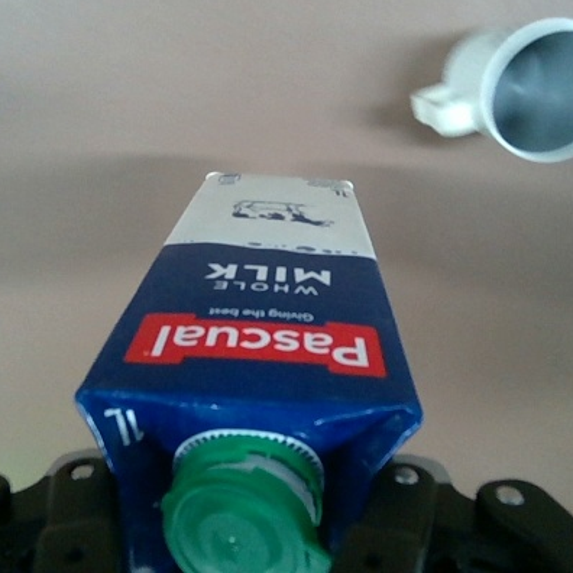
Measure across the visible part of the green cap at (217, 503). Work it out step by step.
True size ≈ 3.1 cm
Edge pixels: (161, 503), (321, 503)
Size in pixels = 321 - 161 = 160 px
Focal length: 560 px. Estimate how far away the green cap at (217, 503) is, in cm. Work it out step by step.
Distance = focal length × true size / size in pixels = 560 × 3.1 / 160 = 10.8 cm
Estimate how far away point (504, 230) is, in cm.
47.0
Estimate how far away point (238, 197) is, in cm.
23.8
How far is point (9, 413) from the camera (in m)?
0.517
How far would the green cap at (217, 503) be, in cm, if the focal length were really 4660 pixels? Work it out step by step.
Distance = focal length × true size / size in pixels = 4660 × 3.1 / 160 = 90.3 cm
